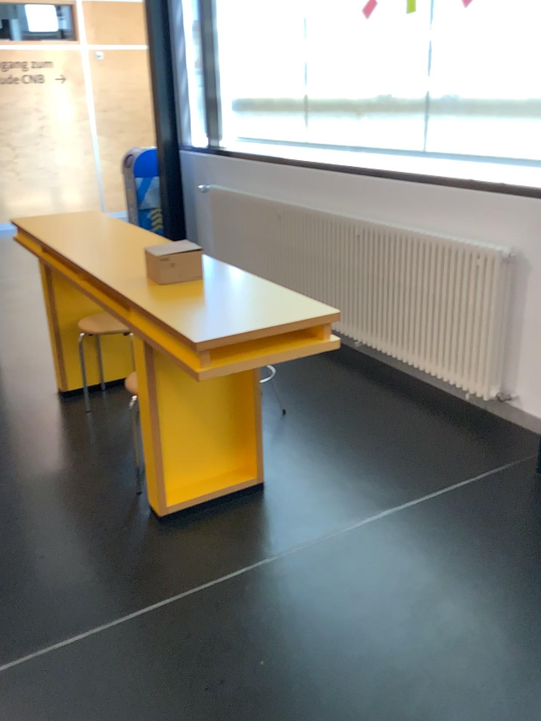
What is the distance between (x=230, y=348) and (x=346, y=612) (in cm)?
91

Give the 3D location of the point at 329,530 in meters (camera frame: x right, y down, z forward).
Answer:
(0.22, 0.63, 2.62)

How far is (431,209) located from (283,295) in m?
1.56

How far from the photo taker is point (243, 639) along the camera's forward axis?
211 centimetres

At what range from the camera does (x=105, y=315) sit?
3.71m

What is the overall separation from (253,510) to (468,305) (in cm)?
145

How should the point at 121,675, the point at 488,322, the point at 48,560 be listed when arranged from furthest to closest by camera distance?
1. the point at 488,322
2. the point at 48,560
3. the point at 121,675

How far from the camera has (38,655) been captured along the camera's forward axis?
207 cm

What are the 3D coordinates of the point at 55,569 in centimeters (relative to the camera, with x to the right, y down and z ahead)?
(-75, 73, 243)

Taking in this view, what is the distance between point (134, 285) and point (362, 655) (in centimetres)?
147

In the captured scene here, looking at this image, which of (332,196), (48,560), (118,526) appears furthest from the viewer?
(332,196)

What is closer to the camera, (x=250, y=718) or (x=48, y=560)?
(x=250, y=718)

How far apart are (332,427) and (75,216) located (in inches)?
74.1

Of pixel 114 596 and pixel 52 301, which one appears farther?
pixel 52 301

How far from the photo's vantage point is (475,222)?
3325mm

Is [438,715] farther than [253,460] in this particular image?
No

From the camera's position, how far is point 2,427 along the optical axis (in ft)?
11.4

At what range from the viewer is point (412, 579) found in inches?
92.2

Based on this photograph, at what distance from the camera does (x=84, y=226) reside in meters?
3.64

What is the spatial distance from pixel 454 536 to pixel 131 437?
62.1 inches

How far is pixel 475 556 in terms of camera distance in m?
2.45

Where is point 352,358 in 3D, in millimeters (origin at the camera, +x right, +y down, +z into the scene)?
(495, -14, 4198)

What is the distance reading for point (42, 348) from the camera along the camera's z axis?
4.45m
